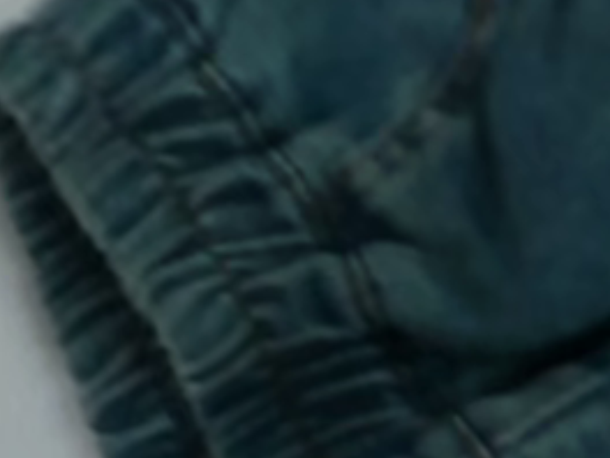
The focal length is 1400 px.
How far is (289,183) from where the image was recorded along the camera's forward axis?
1.016ft

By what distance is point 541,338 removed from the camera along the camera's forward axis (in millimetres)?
300

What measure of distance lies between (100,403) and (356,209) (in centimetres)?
6.9

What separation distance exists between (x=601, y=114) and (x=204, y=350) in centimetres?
10.2

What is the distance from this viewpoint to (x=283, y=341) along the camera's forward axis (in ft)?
0.96

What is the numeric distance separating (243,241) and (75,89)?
52 mm

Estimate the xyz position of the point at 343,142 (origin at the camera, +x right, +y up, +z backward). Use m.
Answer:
(0.008, 0.019, -0.314)

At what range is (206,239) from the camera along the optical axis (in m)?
0.30

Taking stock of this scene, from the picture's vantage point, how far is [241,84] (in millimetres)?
317

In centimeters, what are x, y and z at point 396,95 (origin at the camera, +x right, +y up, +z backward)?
(2.0, 3.0, -31.9)

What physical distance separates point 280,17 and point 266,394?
0.09m

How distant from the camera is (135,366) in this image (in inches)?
11.72

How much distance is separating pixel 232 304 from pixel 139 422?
32 mm

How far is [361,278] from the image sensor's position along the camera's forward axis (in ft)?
0.99

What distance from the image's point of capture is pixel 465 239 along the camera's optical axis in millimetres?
306

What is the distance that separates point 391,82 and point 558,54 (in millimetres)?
37

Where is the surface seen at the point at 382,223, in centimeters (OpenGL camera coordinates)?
(1.7, 0.1, -30.7)

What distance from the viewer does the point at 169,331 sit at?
290 mm
